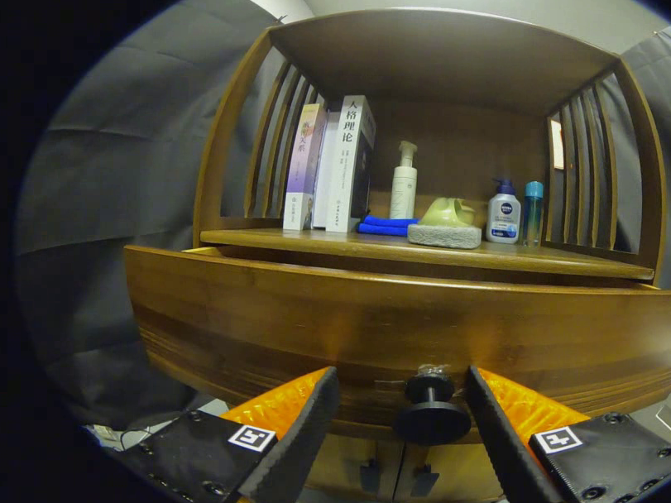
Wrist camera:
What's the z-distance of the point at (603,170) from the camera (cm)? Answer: The point at (603,170) sits about 23.6 cm away.
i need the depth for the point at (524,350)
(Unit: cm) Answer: 11.5 cm.
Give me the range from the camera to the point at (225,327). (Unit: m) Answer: Approximately 0.173 m.
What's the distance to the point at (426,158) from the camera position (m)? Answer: 0.529 m or so.
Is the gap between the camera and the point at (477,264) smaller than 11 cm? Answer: No
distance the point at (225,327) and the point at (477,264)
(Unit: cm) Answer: The distance is about 20.4 cm.
